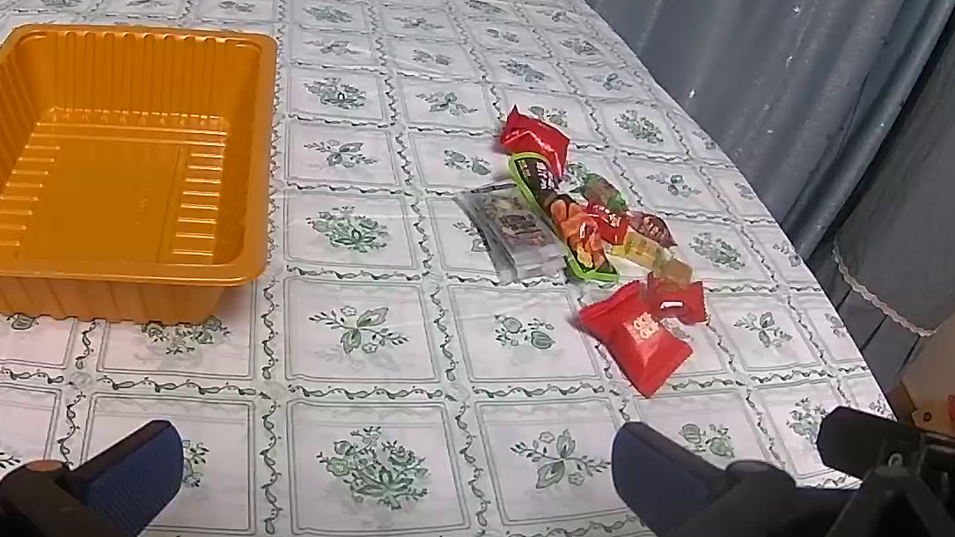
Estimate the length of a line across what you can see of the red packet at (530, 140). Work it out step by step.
Actual span ~ 5.9 cm
Edges: (503, 127), (567, 157)
Span in the image = sqrt((567 - 503)**2 + (157 - 127)**2) = 71 px
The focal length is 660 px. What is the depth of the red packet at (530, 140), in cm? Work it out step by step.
Depth = focal length * actual span / span in the image = 660 * 5.9 / 71 = 54.8 cm
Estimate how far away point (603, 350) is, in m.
0.401
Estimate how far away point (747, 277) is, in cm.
48.8
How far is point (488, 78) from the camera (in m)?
0.632
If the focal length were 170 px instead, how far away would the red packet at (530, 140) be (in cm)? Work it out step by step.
Depth = focal length * actual span / span in the image = 170 * 5.9 / 71 = 14.1 cm
